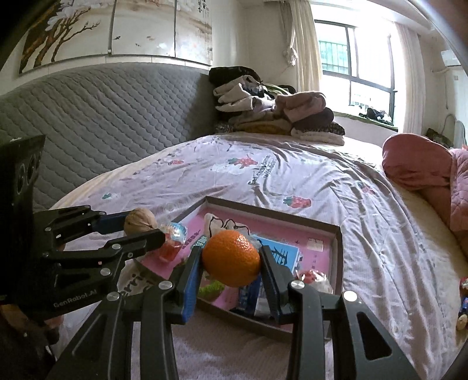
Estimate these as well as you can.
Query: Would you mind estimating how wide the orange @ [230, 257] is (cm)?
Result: 3.8 centimeters
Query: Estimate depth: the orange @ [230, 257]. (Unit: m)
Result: 0.102 meters
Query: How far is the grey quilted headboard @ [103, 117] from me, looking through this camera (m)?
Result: 0.593 meters
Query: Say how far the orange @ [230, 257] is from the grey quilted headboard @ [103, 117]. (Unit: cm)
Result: 88.0 centimeters
